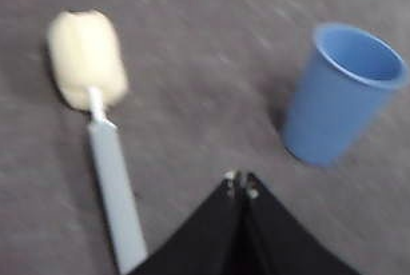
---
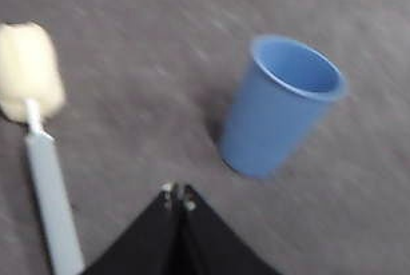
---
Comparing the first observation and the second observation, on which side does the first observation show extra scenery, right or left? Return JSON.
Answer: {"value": "left"}
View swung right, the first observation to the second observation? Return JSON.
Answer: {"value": "yes"}
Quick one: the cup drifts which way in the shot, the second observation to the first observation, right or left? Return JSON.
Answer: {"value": "right"}
